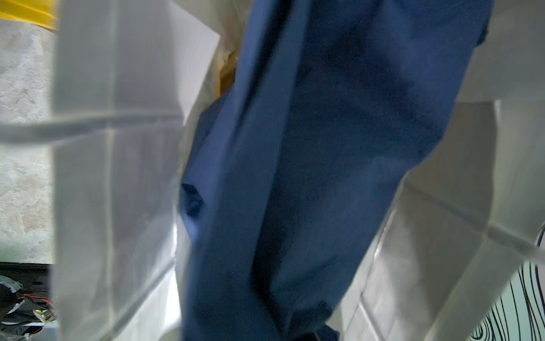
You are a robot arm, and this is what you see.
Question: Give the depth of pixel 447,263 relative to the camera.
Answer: ~7.6 centimetres

